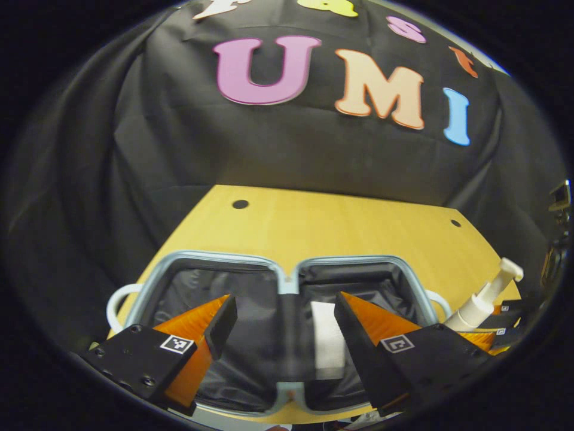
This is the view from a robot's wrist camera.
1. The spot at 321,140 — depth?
545 mm
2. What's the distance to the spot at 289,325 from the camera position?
214 mm
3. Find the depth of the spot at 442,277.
339 mm
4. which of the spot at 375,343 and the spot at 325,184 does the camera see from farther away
the spot at 325,184
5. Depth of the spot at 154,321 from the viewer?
197 mm
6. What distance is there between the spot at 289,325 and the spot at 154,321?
208 mm
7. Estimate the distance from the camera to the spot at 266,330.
218 mm
